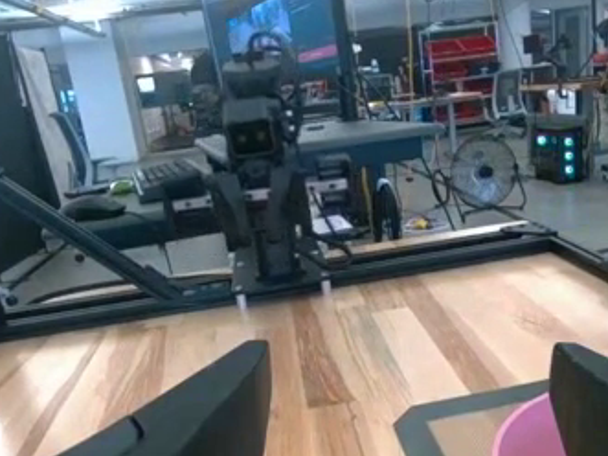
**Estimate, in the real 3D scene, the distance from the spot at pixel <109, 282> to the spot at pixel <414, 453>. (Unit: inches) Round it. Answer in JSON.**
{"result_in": 23}

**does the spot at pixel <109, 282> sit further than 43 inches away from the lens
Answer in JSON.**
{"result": false}

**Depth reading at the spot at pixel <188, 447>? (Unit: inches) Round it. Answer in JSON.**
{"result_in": 3}

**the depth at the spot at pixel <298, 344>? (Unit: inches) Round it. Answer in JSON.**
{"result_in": 24}

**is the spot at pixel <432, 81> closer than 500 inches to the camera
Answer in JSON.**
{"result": true}

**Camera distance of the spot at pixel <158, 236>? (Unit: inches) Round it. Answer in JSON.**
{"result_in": 44}

